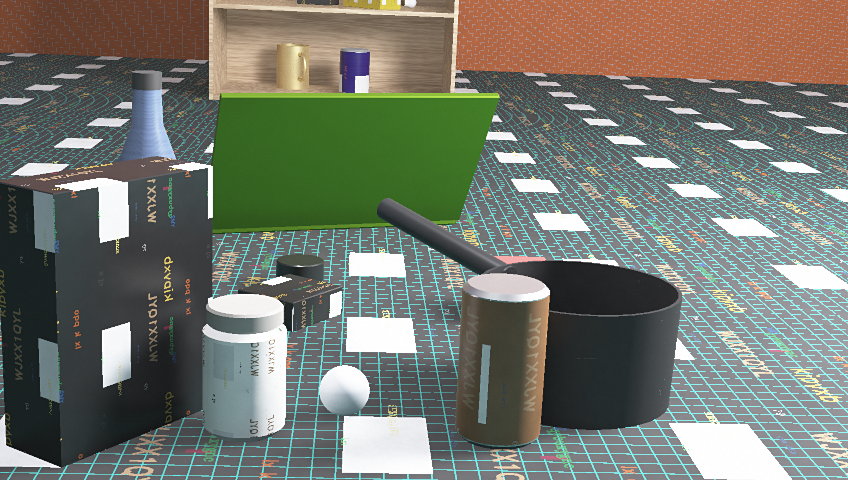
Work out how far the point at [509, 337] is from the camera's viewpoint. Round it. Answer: 88 centimeters
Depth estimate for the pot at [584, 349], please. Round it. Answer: 93 centimeters
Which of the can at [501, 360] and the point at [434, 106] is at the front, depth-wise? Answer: the can at [501, 360]
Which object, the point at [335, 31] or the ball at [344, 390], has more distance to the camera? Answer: the point at [335, 31]
